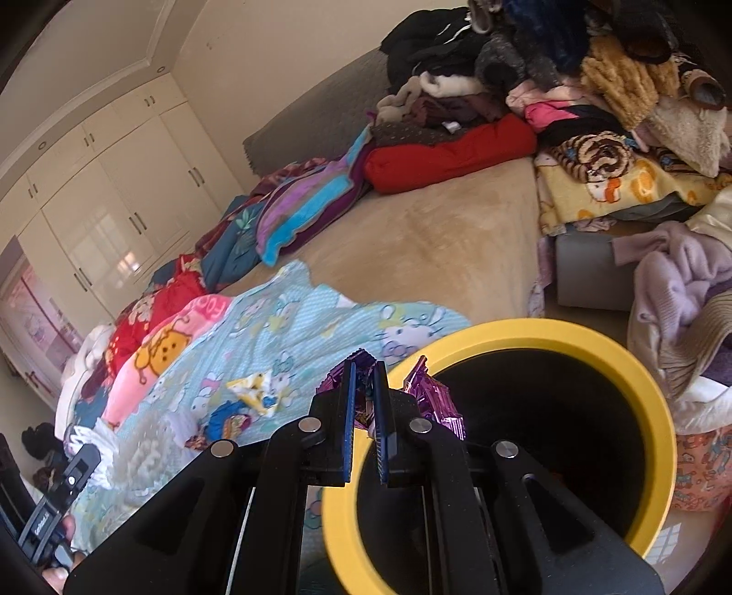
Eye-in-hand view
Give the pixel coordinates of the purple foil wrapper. [434, 399]
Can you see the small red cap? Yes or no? no
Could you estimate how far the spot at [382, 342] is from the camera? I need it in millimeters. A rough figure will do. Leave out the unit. 335
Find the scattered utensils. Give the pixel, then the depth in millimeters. not in frame
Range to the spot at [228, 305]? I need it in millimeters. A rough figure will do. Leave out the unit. 672
